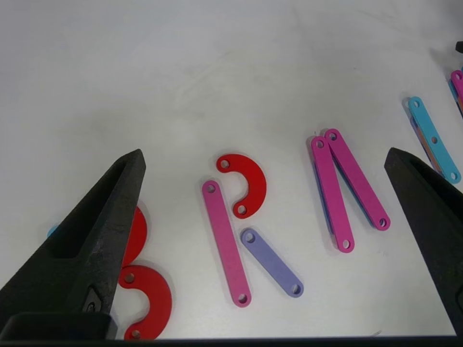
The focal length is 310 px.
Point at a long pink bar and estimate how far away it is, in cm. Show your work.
Position in the image: (322, 155)
Edge pixels: (316, 137), (346, 252)
Size in the image = sqrt((346 - 316)^2 + (252 - 137)^2) = 119 px
Real size: about 13.0 cm
Distance from the camera = focal length * real size / size in the image = 310 * 13.0 / 119 = 33.9 cm
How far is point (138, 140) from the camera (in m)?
0.31
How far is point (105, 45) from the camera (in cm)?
32.3
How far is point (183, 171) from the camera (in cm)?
31.8
